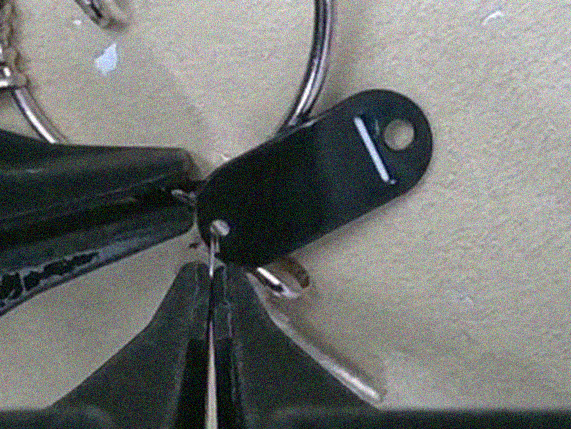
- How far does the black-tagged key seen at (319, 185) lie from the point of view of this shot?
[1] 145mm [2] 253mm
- [1]
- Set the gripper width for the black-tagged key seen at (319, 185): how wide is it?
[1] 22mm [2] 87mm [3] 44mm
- [1]
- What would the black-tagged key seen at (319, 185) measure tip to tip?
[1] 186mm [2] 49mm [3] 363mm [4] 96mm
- [2]
